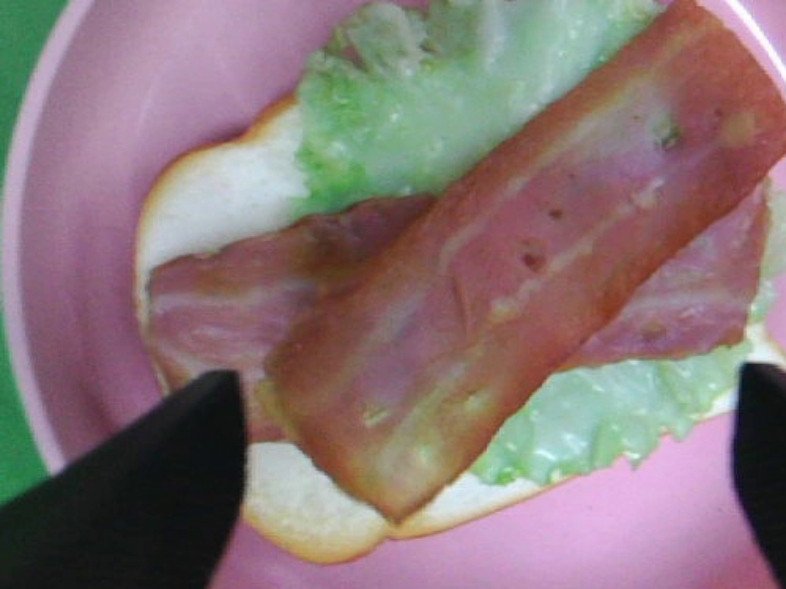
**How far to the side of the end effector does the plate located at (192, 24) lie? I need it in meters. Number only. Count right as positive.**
-0.063

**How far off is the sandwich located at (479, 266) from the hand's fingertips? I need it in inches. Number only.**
1.3

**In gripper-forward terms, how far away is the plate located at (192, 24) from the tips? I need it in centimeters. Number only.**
7.3

